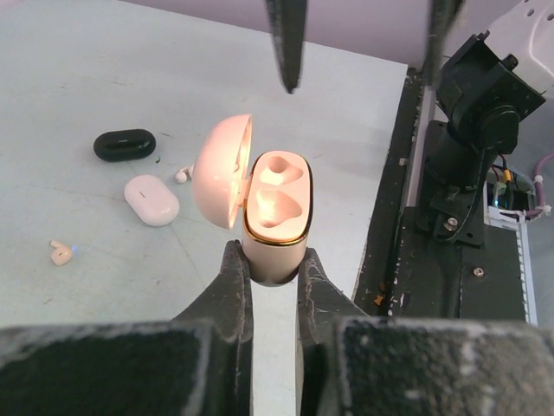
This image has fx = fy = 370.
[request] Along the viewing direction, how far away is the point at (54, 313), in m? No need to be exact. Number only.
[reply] 0.31
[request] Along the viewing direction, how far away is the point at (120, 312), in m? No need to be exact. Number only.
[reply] 0.31
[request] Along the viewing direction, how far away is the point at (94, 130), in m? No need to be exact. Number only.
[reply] 0.46
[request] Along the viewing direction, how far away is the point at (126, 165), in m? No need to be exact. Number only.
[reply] 0.43
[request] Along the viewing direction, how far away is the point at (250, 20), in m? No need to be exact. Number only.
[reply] 0.69
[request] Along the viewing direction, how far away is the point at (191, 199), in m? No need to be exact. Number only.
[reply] 0.40
